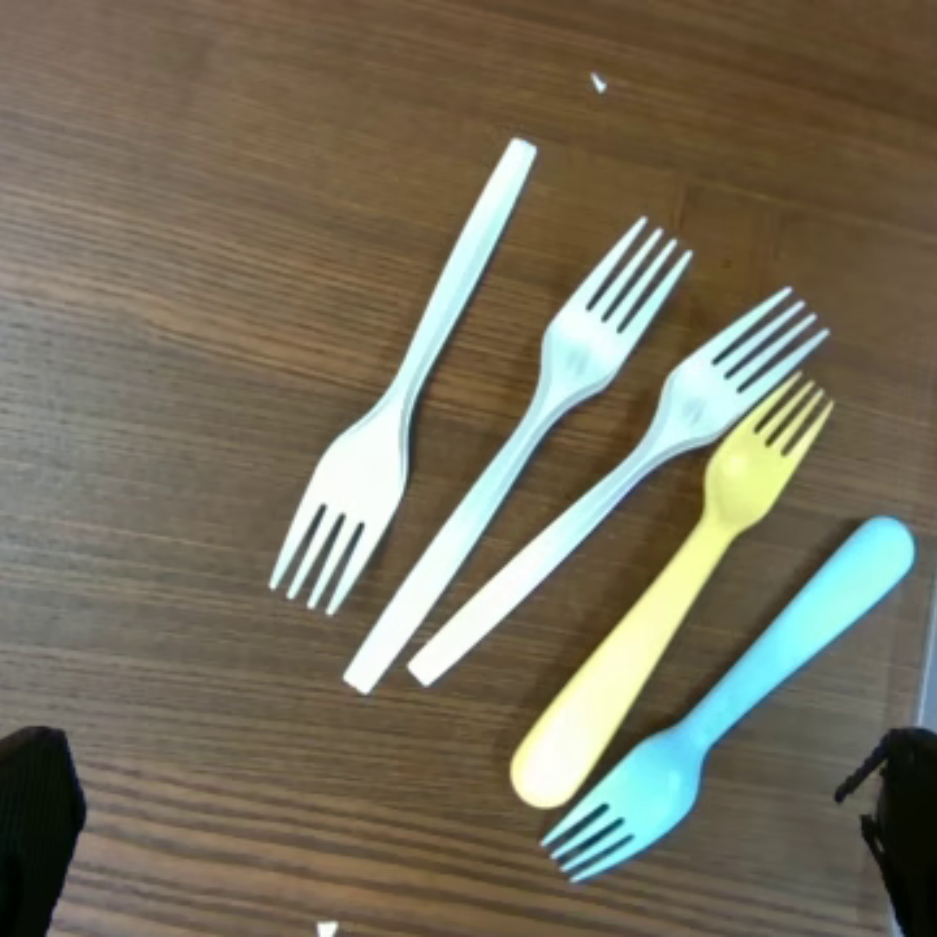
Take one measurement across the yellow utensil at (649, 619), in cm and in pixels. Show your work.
Real span ~ 16.6 cm
Edges: (527, 803), (809, 381)
Span in the image = sqrt((809 - 527)**2 + (803 - 381)**2) = 508 px
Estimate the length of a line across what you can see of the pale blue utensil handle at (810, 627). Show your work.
Real span ~ 9.9 cm
Edges: (701, 744), (904, 528)
Span in the image = sqrt((904 - 701)**2 + (744 - 528)**2) = 296 px
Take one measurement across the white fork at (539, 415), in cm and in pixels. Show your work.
Real span ~ 17.9 cm
Edges: (359, 690), (660, 231)
Span in the image = sqrt((660 - 359)**2 + (690 - 231)**2) = 549 px
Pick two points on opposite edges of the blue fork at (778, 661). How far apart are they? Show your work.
Real span ~ 15.5 cm
Edges: (566, 873), (907, 533)
Span in the image = sqrt((907 - 566)**2 + (873 - 533)**2) = 482 px
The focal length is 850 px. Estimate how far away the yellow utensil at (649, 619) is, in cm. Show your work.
Depth = focal length * real span / span in the image = 850 * 16.6 / 508 = 27.8 cm
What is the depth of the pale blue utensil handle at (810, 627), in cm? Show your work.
Depth = focal length * real span / span in the image = 850 * 9.9 / 296 = 28.4 cm
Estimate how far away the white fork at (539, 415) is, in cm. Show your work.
Depth = focal length * real span / span in the image = 850 * 17.9 / 549 = 27.7 cm
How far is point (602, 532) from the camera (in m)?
0.27
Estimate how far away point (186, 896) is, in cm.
23.4
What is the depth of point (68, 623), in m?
0.24
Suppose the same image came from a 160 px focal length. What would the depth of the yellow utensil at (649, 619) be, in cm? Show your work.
Depth = focal length * real span / span in the image = 160 * 16.6 / 508 = 5.2 cm
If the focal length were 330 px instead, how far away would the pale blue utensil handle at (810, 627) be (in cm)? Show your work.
Depth = focal length * real span / span in the image = 330 * 9.9 / 296 = 11.0 cm
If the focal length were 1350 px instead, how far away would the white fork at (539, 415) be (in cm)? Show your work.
Depth = focal length * real span / span in the image = 1350 * 17.9 / 549 = 44.0 cm
